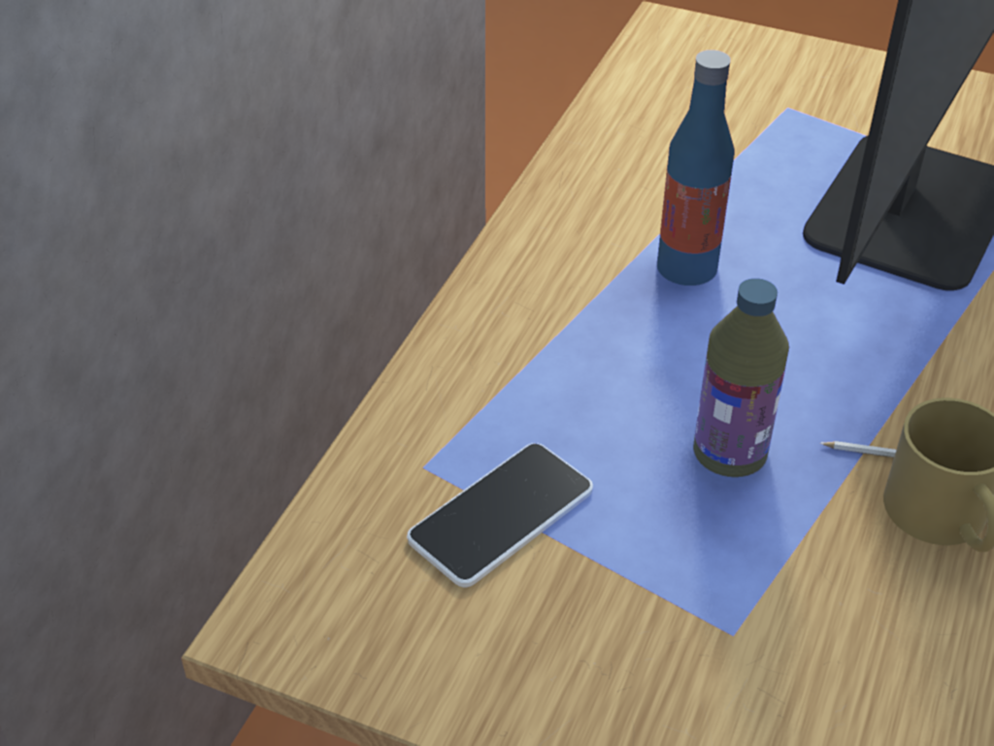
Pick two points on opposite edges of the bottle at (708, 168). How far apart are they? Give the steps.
Actual size ≈ 5.9 cm
Endpoints: (667, 164), (731, 171)
Size in pixels = sqrt((731 - 667)^2 + (171 - 164)^2) = 64 px
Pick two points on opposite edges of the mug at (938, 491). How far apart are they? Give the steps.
Actual size ≈ 11.6 cm
Endpoints: (938, 398), (938, 544)
Size in pixels = 544 - 398 = 146 px
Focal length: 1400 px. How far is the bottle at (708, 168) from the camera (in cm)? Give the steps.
Distance from the camera = focal length * actual size / size in pixels = 1400 * 5.9 / 64 = 129.1 cm
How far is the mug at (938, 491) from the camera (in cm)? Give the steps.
Distance from the camera = focal length * actual size / size in pixels = 1400 * 11.6 / 146 = 111.2 cm
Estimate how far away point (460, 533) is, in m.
1.116
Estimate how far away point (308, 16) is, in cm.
141.4
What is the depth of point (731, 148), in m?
1.263
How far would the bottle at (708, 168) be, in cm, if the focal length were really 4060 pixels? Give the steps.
Distance from the camera = focal length * actual size / size in pixels = 4060 * 5.9 / 64 = 374.3 cm
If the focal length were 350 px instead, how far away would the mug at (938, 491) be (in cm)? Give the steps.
Distance from the camera = focal length * actual size / size in pixels = 350 * 11.6 / 146 = 27.8 cm
